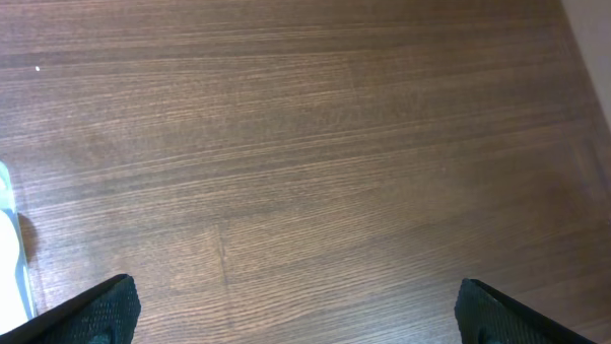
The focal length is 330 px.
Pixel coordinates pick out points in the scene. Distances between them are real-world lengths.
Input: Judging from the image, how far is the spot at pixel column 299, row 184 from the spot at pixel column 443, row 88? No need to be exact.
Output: Estimated: 20 cm.
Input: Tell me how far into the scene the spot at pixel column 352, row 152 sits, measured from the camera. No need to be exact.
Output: Roughly 34 cm.
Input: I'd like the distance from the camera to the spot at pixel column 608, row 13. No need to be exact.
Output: Around 43 cm.
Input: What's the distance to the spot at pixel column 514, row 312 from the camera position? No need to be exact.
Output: Close to 7 cm.
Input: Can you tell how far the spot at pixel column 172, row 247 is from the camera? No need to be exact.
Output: Maybe 29 cm.
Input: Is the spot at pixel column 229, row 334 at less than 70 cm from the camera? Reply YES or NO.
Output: YES
